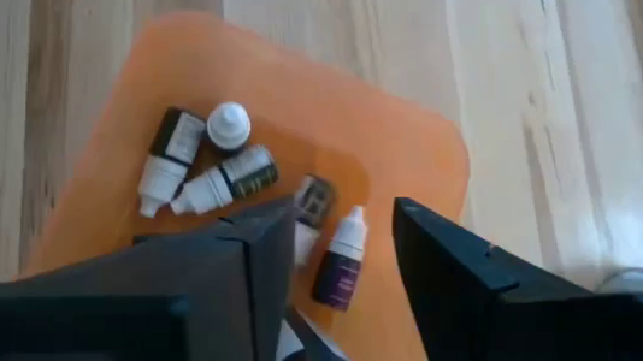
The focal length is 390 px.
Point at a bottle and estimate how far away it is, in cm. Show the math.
Location: (182, 126)
Edge pixels: (149, 156), (185, 171)
Span in the image = sqrt((185 - 149)^2 + (171 - 156)^2) = 39 px
Real span: about 1.6 cm
Distance = focal length * real span / span in the image = 390 * 1.6 / 39 = 16.0 cm
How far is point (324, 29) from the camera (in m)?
0.209
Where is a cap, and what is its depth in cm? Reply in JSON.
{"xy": [228, 126], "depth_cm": 15.4}
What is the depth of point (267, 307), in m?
0.073
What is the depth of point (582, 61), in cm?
25.3
